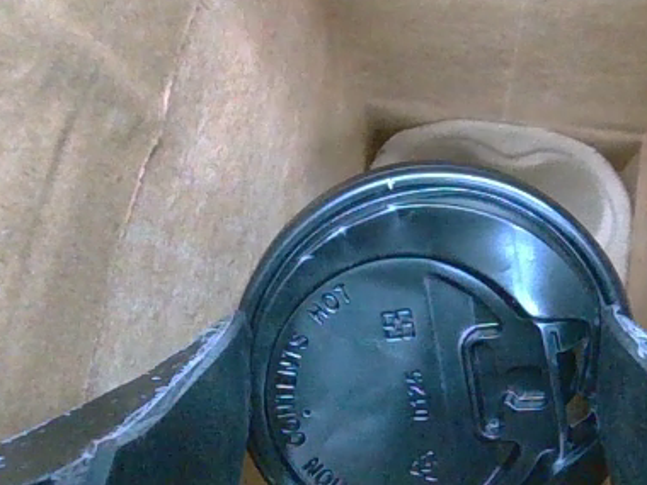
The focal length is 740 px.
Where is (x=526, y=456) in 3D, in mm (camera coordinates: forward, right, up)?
(141, 40, -42)

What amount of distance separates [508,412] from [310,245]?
2.01 inches

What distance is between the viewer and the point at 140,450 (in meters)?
0.09

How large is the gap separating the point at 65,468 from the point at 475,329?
8.5 centimetres

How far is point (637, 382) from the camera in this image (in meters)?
0.11

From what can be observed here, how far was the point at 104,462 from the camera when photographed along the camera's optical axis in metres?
0.08

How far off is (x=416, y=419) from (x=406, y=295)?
25 millimetres

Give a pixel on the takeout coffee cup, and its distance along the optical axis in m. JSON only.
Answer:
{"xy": [378, 399], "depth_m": 0.146}

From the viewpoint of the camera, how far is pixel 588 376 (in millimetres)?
137

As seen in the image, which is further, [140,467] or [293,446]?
[293,446]

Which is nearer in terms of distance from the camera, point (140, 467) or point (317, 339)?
point (140, 467)

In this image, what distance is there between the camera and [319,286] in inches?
5.76

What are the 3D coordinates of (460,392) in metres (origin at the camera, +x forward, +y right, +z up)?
(0.143, 0.027, -0.030)

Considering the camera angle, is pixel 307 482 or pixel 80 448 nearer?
pixel 80 448

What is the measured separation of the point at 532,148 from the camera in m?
0.26

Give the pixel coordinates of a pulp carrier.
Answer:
(482, 162)

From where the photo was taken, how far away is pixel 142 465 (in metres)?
0.09

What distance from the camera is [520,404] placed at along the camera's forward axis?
0.14 m
